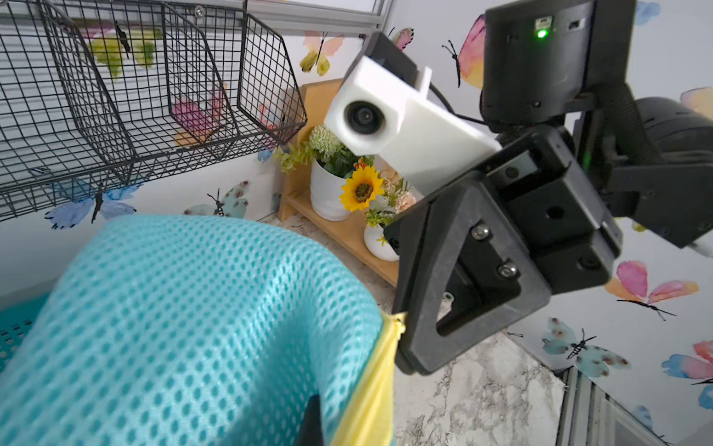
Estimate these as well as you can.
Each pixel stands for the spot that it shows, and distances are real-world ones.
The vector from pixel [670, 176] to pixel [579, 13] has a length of 8.8 cm.
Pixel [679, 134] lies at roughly 18.3 cm from the camera.
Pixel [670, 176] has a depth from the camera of 16.6 cm.
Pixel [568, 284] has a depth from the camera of 14.1 cm.
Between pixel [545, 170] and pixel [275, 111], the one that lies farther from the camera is pixel [275, 111].
